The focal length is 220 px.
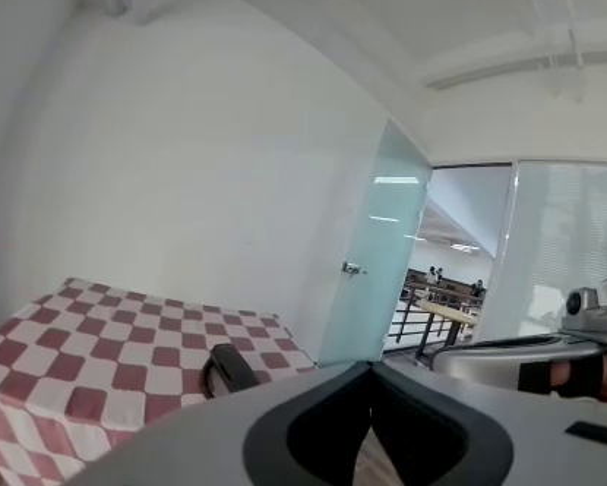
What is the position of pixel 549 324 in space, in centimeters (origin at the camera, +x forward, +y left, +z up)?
(90.0, -172.3, -60.1)

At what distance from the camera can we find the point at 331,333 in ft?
5.65

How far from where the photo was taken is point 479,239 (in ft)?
6.91

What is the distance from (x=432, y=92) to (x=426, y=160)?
3.842 ft

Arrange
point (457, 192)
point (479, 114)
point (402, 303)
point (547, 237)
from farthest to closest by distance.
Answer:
1. point (402, 303)
2. point (457, 192)
3. point (479, 114)
4. point (547, 237)

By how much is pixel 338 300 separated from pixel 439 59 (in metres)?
2.84

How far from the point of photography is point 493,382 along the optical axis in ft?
0.26

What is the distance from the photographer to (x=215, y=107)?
4.078 feet

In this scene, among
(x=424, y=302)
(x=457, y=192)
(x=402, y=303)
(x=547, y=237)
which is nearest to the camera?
(x=547, y=237)

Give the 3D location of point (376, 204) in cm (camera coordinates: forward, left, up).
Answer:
(179.6, -60.9, 33.8)

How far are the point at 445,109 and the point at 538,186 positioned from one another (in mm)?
1505

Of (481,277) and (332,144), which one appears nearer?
(332,144)

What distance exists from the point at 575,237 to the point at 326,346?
7.117ft

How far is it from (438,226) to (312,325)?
220.8cm

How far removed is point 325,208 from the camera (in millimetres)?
1673

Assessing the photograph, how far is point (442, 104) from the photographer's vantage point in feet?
6.87

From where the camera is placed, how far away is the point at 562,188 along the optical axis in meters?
0.94

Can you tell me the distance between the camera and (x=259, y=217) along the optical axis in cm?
147.7

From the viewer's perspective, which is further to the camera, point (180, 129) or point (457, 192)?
point (457, 192)

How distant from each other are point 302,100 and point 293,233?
949 millimetres

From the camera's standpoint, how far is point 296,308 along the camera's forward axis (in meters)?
1.66

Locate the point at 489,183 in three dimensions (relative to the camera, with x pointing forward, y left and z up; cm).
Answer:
(177.9, -193.0, 68.1)

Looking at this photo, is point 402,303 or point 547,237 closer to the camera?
point 547,237
